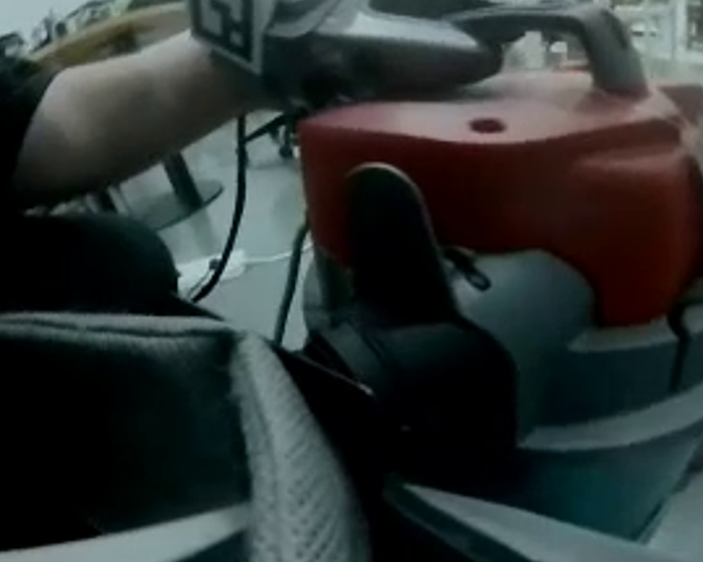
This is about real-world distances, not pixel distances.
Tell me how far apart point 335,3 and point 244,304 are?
2.249ft

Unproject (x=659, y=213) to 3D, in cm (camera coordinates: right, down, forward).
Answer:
(10.4, -2.3, 11.1)

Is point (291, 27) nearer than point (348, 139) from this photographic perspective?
No

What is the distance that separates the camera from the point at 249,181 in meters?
1.545

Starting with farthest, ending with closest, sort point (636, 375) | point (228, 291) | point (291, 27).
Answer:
point (228, 291) > point (291, 27) > point (636, 375)

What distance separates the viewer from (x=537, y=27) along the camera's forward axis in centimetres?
14.7

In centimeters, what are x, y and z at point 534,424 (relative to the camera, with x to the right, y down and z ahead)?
(6.6, 5.2, 12.9)

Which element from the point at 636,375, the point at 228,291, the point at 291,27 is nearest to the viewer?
the point at 636,375

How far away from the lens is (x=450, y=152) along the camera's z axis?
0.117 meters

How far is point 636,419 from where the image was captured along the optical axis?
0.405 feet

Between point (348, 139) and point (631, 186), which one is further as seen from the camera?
point (348, 139)

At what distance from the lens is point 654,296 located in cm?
11.8

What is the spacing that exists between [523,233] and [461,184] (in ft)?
0.087

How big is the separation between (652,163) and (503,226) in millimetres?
58

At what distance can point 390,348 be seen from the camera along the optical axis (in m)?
0.111

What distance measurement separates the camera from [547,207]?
0.384 feet

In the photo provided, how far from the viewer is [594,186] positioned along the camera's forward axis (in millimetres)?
112

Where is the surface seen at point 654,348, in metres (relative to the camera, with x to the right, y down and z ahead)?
(0.093, 0.021, 0.102)

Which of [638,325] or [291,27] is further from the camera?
[291,27]

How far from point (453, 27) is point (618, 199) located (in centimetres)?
12.3

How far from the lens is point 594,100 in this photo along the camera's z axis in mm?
132

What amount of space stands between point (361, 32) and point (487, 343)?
167mm
